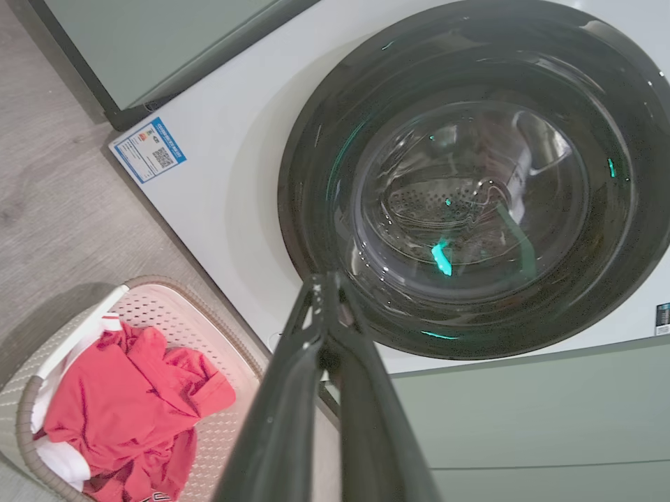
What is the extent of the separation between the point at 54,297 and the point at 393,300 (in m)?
0.470

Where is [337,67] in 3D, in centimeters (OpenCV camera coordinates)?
(0.3, -19.6, 35.9)

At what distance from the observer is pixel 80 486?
0.355 metres

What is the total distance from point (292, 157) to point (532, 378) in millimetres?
584

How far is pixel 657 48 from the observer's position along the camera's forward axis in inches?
11.98

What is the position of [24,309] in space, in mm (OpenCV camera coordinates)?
(-378, 72, 404)

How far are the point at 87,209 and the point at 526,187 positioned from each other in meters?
0.623

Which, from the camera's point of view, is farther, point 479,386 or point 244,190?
point 479,386

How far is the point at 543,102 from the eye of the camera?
13.79 inches

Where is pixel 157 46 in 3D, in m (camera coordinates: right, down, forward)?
(-0.230, -0.265, 0.426)

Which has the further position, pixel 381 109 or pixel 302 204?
pixel 302 204

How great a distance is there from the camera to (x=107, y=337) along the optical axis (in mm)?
429

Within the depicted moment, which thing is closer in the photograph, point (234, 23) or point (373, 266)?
point (234, 23)

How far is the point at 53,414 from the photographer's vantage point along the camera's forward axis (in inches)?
13.69

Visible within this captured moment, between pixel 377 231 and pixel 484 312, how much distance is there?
0.204m

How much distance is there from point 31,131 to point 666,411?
46.08 inches

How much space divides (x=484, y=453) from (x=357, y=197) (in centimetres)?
73.9

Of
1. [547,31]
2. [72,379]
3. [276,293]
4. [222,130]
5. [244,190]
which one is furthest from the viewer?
[276,293]

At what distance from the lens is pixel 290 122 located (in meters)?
0.429

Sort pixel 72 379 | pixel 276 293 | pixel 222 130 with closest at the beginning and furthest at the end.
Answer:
pixel 72 379 < pixel 222 130 < pixel 276 293

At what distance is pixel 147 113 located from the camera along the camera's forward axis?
489mm

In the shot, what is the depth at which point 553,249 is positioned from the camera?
0.464m

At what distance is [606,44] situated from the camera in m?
0.291
